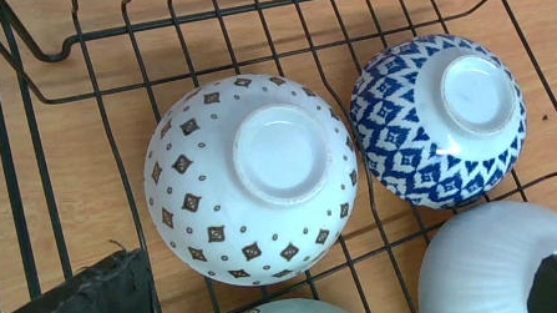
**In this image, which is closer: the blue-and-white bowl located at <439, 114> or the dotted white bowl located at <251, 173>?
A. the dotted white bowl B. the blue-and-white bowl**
A

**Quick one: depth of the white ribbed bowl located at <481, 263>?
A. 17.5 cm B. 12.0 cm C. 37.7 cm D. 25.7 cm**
D

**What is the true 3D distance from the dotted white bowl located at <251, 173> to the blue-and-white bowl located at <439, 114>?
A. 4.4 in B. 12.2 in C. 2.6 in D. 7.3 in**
A

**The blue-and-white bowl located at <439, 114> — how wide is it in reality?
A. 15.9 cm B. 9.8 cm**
B

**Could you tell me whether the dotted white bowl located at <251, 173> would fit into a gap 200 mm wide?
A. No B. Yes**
B

